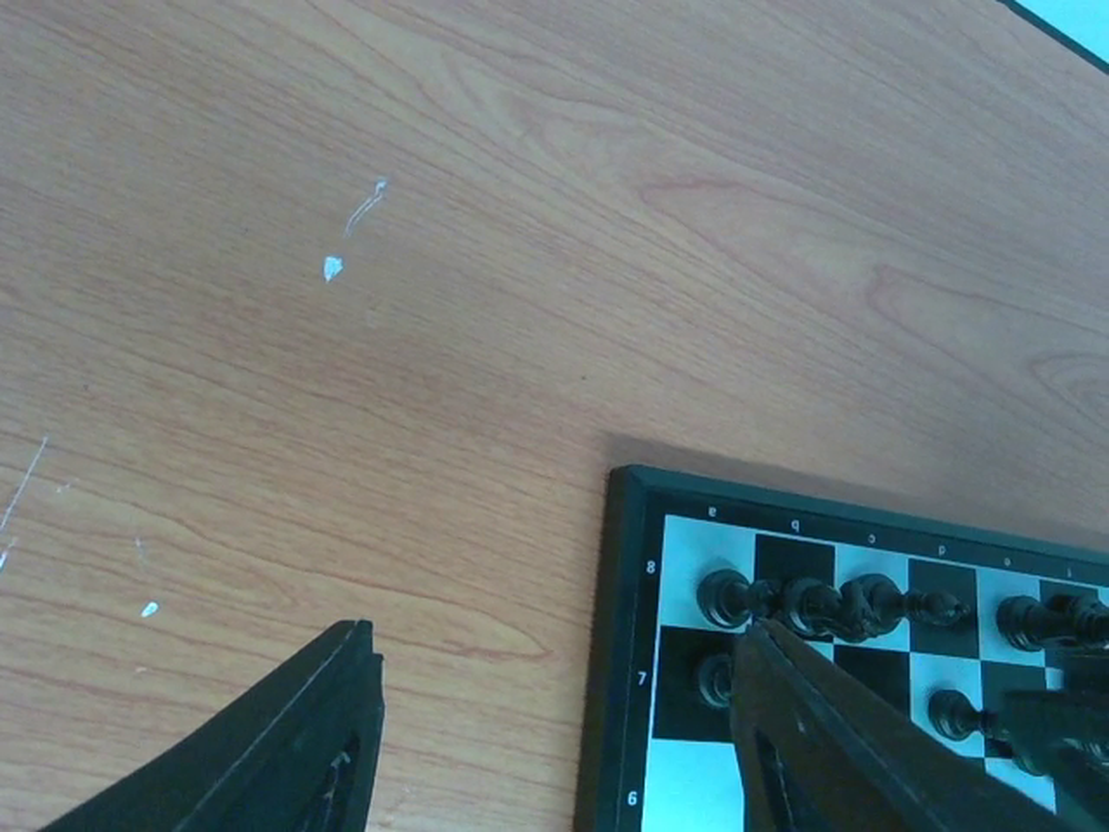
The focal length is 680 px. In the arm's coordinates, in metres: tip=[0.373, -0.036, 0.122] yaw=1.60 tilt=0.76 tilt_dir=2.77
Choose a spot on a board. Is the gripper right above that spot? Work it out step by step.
Board: at (661, 770)
Going straight down, the gripper lands at: (427, 630)
Gap right in the image ≈ 0.064 m
Gap up in the image ≈ -0.039 m
Image right, in the arm's axes = (cos(yaw), sin(yaw)) = (cos(1.60), sin(1.60)) = (-0.029, 1.000)
Image up, in the arm's axes = (-sin(yaw), cos(yaw)) = (-1.000, -0.029)
Move = gap right · image right + gap up · image up = 0.064 · (-0.029, 1.000) + (-0.039) · (-1.000, -0.029) = (0.037, 0.065) m
New position = tip + move = (0.373, -0.036) + (0.037, 0.065) = (0.410, 0.029) m
Length of the move = √(0.037² + 0.065²) = 0.075 m
Lined up (within 0.02 m)? 0.075 ≥ 0.02, so no
